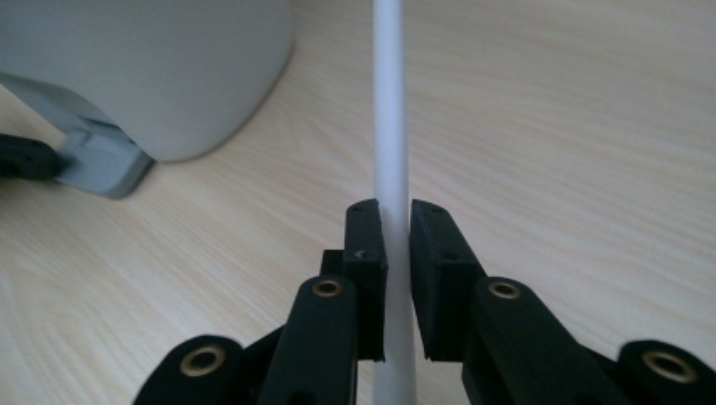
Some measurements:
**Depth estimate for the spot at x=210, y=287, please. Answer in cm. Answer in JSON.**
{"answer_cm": 20.4}

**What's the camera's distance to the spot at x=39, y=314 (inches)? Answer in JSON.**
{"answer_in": 8.1}

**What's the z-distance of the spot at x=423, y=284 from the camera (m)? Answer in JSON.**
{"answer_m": 0.082}

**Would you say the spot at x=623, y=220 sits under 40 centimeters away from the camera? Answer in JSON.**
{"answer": true}

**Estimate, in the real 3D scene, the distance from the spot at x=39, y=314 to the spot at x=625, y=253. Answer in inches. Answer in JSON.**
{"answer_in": 12.7}

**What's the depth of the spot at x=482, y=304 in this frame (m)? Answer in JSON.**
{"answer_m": 0.064}

